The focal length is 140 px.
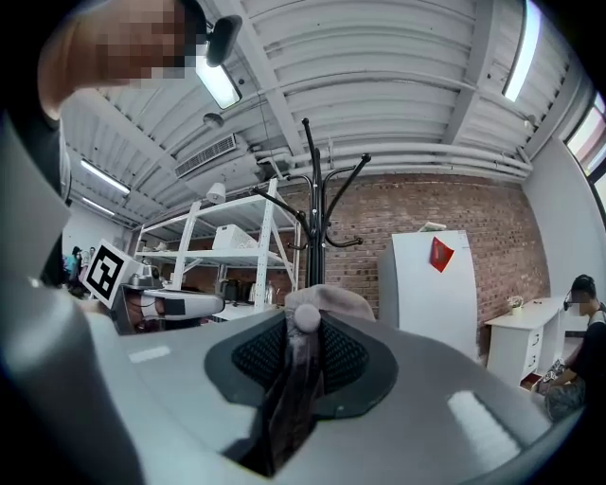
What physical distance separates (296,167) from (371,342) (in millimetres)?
1728

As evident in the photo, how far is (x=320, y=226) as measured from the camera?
0.38m

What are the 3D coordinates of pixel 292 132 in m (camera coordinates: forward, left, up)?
(1.295, 0.143, 1.148)

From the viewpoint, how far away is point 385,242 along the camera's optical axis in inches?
49.78

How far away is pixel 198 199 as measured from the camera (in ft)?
7.08

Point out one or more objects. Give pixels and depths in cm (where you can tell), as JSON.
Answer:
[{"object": "coat rack", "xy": [312, 218], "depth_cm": 39.1}, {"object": "grey cap", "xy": [332, 299]}]

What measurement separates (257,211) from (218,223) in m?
0.61

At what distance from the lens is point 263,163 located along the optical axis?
149.8 cm

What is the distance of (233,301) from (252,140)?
1832mm

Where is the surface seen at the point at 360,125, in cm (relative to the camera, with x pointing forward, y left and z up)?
(126.0, -60.6, 126.6)

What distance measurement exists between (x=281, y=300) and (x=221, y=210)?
103.4cm

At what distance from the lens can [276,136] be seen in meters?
1.47

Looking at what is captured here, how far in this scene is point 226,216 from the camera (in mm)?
1259

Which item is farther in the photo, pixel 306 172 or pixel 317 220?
pixel 306 172

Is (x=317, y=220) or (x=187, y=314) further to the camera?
(x=317, y=220)

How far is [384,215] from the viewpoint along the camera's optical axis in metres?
1.35

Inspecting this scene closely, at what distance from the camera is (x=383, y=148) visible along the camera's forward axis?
3.715 ft

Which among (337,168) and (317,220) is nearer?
(317,220)
